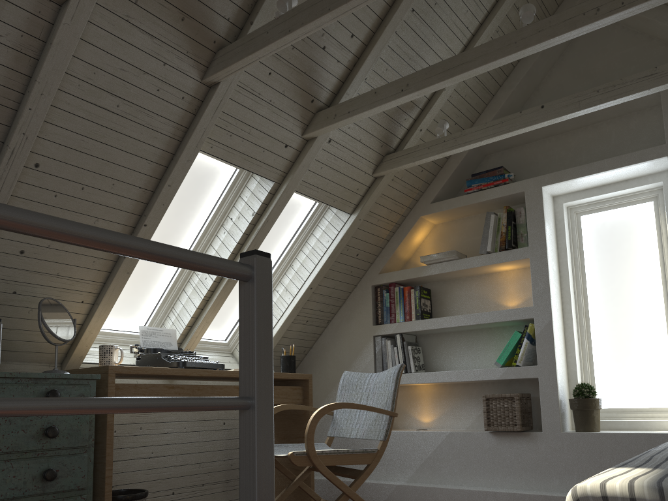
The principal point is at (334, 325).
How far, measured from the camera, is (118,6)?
1.88 metres

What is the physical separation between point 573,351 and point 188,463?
88.6 inches

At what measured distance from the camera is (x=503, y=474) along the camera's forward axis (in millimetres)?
3113

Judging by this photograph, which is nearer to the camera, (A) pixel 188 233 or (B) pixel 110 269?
(B) pixel 110 269

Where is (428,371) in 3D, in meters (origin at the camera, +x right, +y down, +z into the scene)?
(0.60, 0.30, 3.67)

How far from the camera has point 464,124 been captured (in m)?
3.37

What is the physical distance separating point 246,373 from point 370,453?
1665mm

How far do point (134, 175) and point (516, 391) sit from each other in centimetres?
233

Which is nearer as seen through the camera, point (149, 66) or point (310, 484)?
point (149, 66)

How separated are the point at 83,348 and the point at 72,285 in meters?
0.36

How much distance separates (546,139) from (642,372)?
143 centimetres

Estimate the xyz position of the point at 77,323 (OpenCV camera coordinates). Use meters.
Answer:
(-1.18, -0.01, 2.65)

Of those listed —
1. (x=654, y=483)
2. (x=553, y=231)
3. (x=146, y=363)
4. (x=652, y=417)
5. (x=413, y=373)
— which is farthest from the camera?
(x=413, y=373)

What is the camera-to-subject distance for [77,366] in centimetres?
277

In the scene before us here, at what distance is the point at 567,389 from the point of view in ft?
10.2

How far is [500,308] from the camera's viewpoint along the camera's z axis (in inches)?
135

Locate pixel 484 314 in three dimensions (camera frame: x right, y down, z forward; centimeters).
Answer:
(86, -6, 327)

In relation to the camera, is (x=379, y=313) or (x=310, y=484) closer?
(x=310, y=484)

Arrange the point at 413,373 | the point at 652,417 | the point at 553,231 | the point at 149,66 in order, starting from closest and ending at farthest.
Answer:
the point at 149,66 → the point at 652,417 → the point at 553,231 → the point at 413,373

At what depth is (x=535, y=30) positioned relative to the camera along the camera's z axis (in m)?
2.05

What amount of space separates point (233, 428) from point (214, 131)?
1.88 meters

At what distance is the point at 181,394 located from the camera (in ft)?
8.81

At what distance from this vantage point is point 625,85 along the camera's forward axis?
7.94 ft
